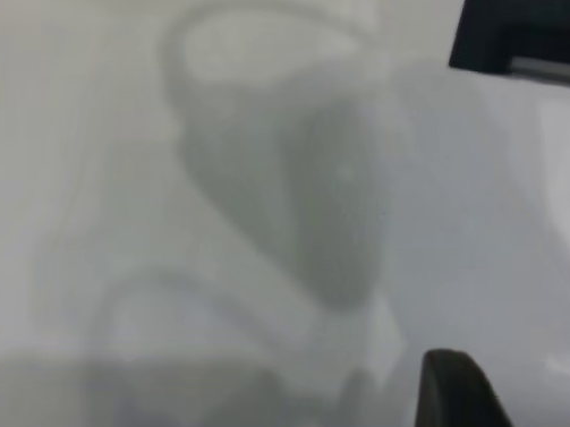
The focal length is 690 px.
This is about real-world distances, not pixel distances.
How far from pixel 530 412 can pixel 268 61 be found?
0.15 m

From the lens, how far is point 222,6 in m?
0.25

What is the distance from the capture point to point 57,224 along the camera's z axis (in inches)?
8.18

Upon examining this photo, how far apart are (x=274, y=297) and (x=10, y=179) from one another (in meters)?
0.09

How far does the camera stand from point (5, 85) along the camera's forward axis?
0.22 m

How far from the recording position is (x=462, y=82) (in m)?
0.26

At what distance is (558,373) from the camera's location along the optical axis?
0.768ft

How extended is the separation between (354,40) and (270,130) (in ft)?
0.17

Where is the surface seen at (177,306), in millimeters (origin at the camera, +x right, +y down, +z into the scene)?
(-33, 28, 209)

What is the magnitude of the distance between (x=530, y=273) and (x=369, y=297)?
0.198ft

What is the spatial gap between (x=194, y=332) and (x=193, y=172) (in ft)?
0.17

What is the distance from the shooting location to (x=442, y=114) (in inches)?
10.10

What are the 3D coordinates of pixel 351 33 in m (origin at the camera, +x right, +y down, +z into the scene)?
(0.024, -0.066, 0.257)

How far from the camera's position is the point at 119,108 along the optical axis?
0.737 ft

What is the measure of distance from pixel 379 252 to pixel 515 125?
0.08 metres

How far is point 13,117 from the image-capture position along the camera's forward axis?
0.703ft

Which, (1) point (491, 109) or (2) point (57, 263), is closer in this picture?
(2) point (57, 263)

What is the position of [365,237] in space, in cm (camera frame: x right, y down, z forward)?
(2.7, 0.8, 23.3)

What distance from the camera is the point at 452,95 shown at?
10.24 inches
